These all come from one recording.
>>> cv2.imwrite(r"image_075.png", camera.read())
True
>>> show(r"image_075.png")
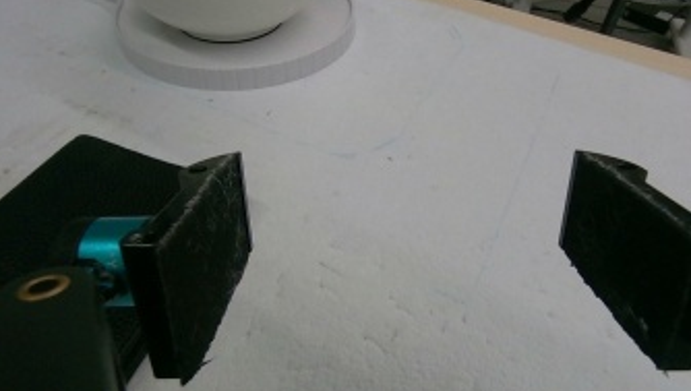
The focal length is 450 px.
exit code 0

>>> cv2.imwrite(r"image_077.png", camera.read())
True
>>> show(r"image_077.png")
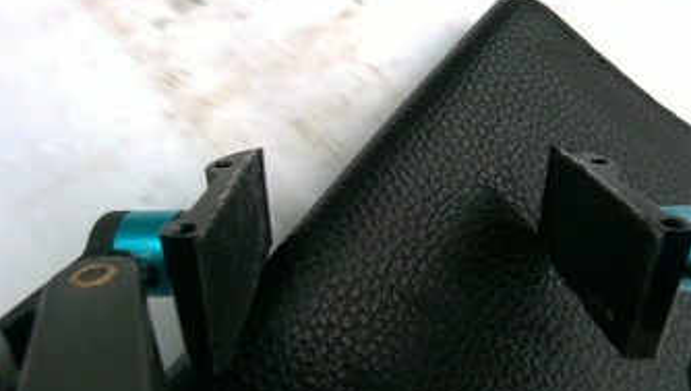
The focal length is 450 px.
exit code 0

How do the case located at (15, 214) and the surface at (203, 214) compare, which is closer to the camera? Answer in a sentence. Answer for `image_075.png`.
It looks like the surface at (203, 214) is nearer.
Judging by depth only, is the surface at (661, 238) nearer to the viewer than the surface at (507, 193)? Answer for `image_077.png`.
yes
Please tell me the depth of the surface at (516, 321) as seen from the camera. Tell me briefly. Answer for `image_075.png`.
About 7 inches from the camera.
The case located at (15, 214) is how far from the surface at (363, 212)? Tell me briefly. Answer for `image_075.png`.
Around 6 inches.
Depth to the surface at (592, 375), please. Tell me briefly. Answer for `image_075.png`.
Roughly 7 inches.
